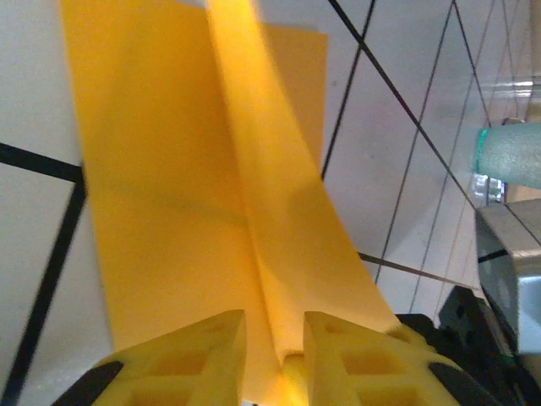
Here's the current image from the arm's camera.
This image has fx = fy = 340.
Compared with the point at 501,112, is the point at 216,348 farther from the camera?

no

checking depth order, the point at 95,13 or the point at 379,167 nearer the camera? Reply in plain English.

The nearer one is the point at 95,13.

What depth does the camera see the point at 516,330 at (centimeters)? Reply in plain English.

Close to 11.6cm.

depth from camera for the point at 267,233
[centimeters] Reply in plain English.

Roughly 12.9cm from the viewpoint.

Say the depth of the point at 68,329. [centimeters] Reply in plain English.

The camera is 8.5cm from the point at 68,329.

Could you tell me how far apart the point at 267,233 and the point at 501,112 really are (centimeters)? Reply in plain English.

Somewhere around 47.8cm.

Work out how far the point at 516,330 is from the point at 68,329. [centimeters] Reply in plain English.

Somewhere around 14.2cm.

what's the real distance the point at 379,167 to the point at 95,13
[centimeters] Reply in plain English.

I get 16.6cm.

